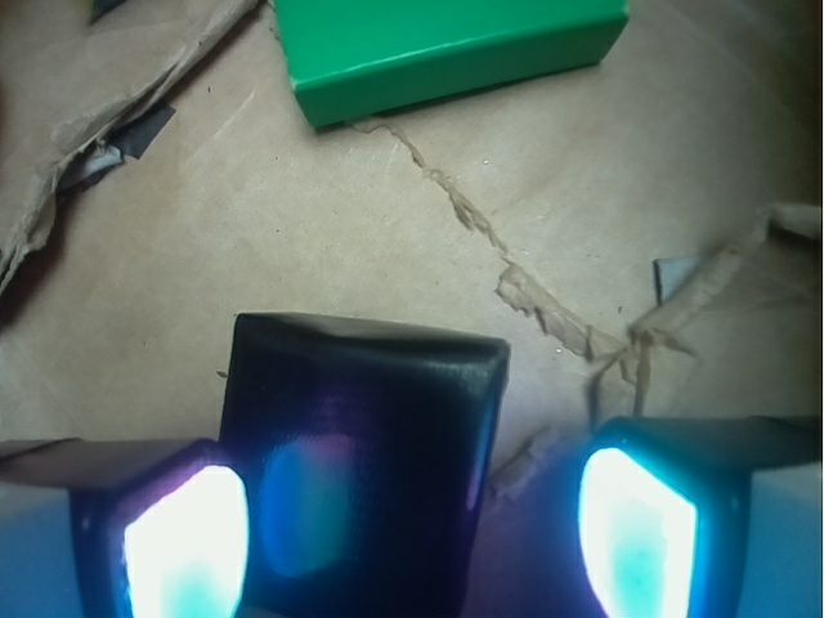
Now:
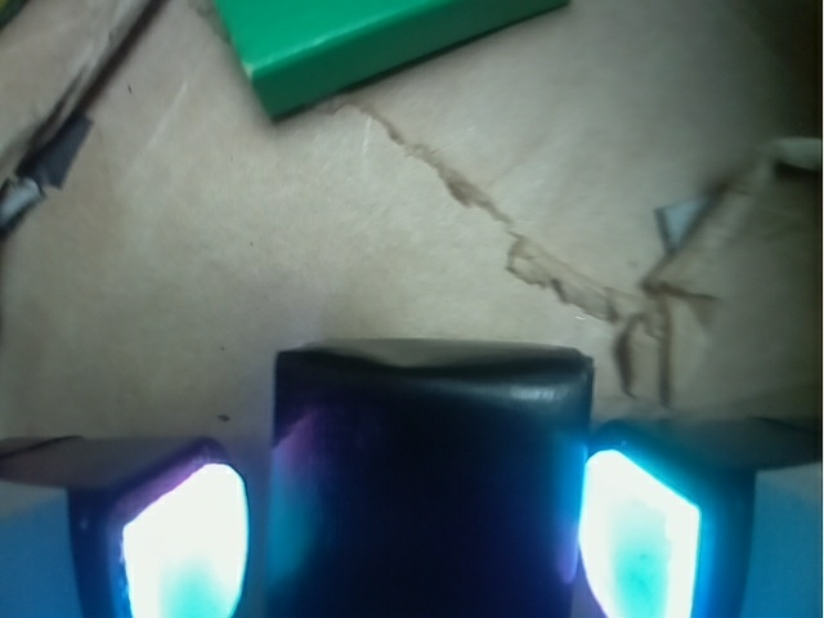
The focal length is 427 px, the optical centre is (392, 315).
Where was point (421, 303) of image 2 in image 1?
[411, 307]
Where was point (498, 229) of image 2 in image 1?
[494, 254]
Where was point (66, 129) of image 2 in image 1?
[152, 112]
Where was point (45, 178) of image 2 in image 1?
[127, 147]
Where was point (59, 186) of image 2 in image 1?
[138, 156]
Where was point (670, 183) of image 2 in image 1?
[670, 238]
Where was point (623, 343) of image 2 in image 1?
[596, 381]
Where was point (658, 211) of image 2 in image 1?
[655, 263]
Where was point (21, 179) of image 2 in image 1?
[107, 144]
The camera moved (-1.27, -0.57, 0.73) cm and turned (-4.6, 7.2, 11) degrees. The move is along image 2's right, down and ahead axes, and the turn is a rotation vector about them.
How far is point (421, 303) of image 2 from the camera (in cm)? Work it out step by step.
Same point in image 1: (411, 307)
Lens distortion: small
Corrected for the turn = (411, 307) rotated by (4.6, -7.2, -11) degrees = (352, 274)
Shift in x = 352 - 421 = -69 px
Pixels from centre = 352 - 392 = -40 px
Depth = (focal length * move right - pixels from centre * move ahead) / shift = (427 * (-1.27) - (-40) * 0.73) / (-69) = (-542.29 - (-29.2)) / (-69) = -513.09 / (-69) = 7.4 cm
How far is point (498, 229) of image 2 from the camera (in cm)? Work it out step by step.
Same point in image 1: (494, 254)
Lens distortion: small
Corrected for the turn = (494, 254) rotated by (4.6, -7.2, -11) degrees = (424, 207)
Shift in x = 424 - 498 = -74 px
Pixels from centre = 424 - 392 = 32 px
Depth = (focal length * move right - pixels from centre * move ahead) / shift = (427 * (-1.27) - 32 * 0.73) / (-74) = (-542.29 - 23.36) / (-74) = -565.65 / (-74) = 7.6 cm
